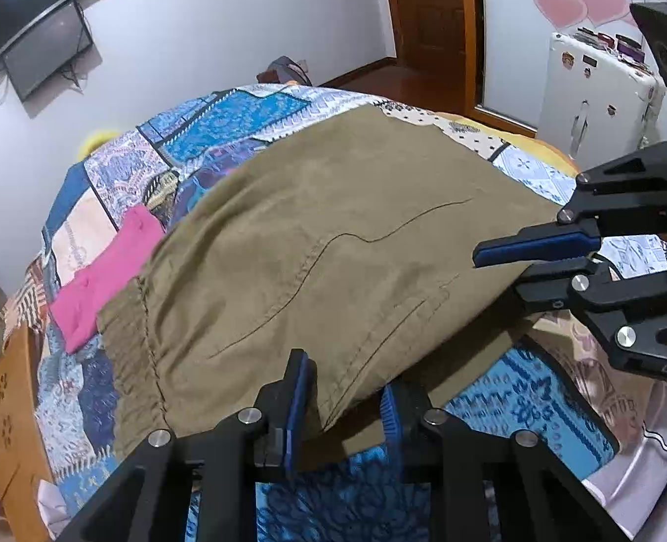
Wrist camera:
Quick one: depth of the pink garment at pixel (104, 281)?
15.0 in
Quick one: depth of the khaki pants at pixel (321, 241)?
6.9 in
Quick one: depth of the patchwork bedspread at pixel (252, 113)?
19.7 in
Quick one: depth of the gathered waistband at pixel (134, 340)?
6.6 in
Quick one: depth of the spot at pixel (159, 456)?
2.1 in
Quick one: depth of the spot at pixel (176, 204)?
12.8 in
